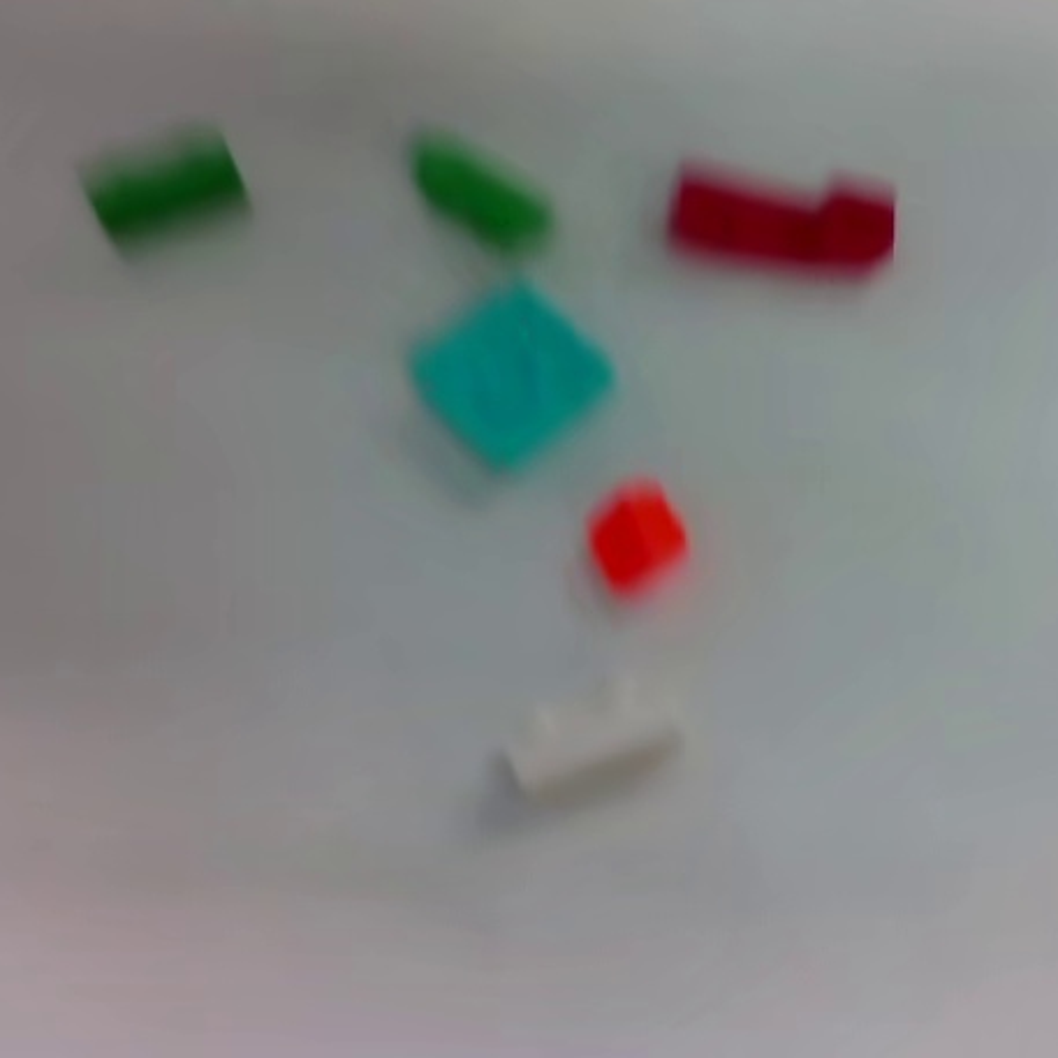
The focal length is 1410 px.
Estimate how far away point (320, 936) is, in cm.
26.2
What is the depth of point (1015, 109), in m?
0.34
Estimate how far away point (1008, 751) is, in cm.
27.8
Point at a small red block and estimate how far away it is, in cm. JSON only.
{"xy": [635, 531], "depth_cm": 28.0}
